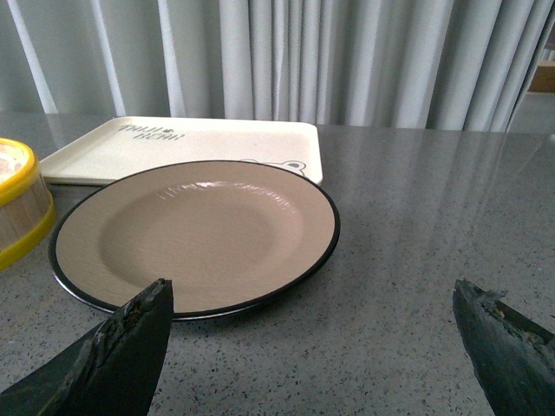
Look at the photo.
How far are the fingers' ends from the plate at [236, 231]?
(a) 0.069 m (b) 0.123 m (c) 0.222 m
c

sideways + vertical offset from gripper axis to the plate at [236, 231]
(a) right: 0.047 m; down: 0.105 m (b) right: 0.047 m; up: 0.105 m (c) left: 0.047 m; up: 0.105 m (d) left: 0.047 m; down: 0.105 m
d

